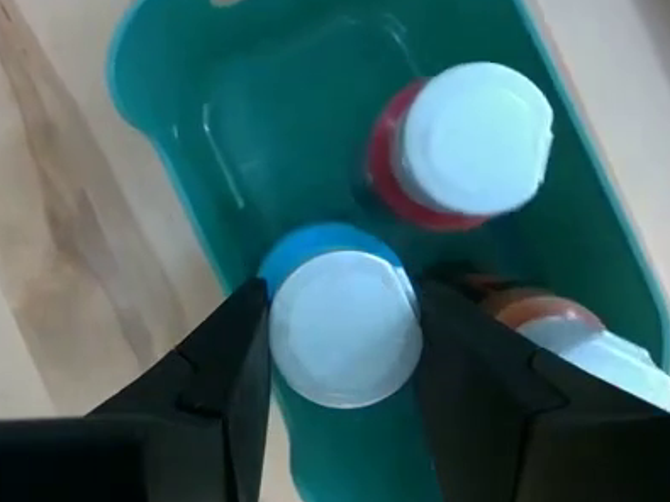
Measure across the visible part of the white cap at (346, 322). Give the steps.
Physical size ≈ 2.7 cm
Edge pixels: (346, 251), (346, 407)
Apparent size = 407 - 251 = 156 px
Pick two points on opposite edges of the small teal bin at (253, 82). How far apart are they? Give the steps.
Physical size ≈ 10.5 cm
Edge pixels: (215, 267), (567, 97)
Apparent size = √((567 - 215)² + (267 - 97)²) = 391 px
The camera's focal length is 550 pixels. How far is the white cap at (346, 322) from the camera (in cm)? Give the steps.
Distance from the camera = focal length · physical size / apparent size = 550 · 2.7 / 156 = 9.5 cm
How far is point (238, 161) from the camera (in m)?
0.197
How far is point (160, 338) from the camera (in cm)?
20.0
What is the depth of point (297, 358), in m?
0.095
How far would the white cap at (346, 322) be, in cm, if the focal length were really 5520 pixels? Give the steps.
Distance from the camera = focal length · physical size / apparent size = 5520 · 2.7 / 156 = 95.5 cm
